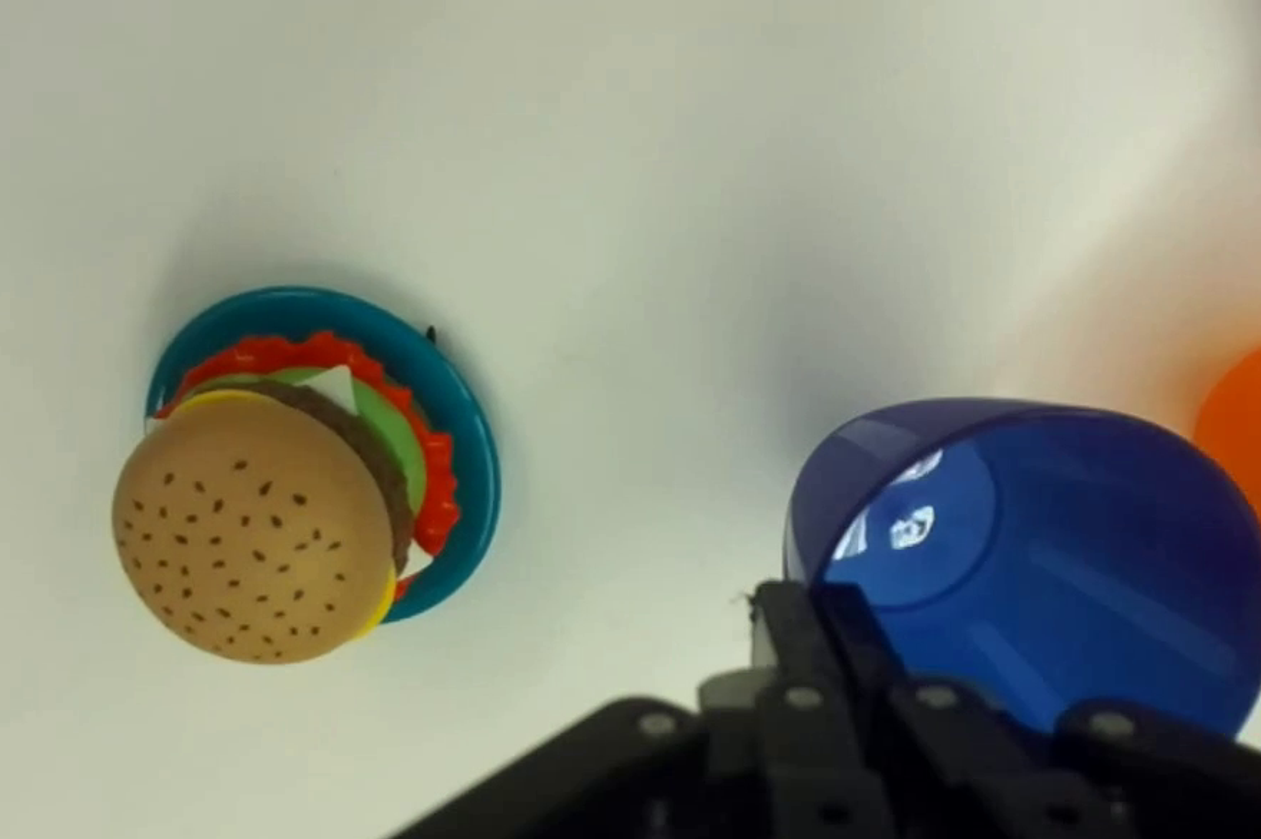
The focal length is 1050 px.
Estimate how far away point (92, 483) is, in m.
0.307
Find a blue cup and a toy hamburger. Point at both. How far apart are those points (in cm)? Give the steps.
Blue cup: at (1112, 603), depth ≈ 19.0 cm
Toy hamburger: at (284, 510), depth ≈ 22.8 cm
Difference across the image ≈ 16.2 cm
Depth difference = 22.8 − 19.0 = 3.8 cm
Straight-line distance = √(difference across the image² + depth difference²) = √(16.2² + 3.8²) = 16.6 cm
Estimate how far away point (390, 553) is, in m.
0.246
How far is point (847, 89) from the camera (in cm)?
23.8
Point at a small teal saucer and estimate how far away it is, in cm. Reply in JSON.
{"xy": [291, 312], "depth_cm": 26.3}
